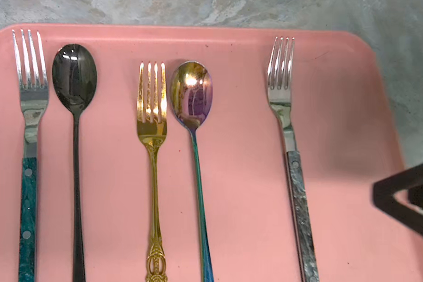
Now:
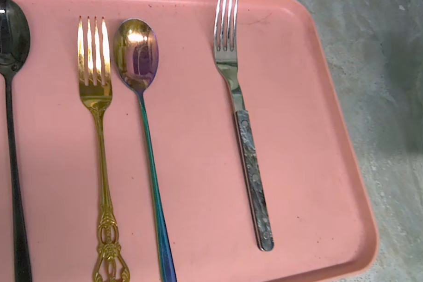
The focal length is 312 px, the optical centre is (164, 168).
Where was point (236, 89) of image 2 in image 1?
[288, 127]
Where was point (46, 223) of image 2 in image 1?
[102, 251]
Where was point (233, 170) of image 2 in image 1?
[282, 210]
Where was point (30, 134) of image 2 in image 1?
[92, 167]
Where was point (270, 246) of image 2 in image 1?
out of view
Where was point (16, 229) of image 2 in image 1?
[76, 254]
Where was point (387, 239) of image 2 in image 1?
out of view
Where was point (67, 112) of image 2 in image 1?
[125, 147]
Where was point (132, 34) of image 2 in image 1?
[188, 77]
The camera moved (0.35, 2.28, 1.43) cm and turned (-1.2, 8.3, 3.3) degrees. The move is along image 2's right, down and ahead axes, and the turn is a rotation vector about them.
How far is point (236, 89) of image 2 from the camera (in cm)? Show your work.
Same point in image 1: (288, 127)
Lens distortion: small, but non-square pixels can throw off triangulation
Estimated depth: about 29.2 cm
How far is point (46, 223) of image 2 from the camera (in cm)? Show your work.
Same point in image 1: (102, 251)
Lens distortion: small, but non-square pixels can throw off triangulation
Estimated depth: about 22.5 cm
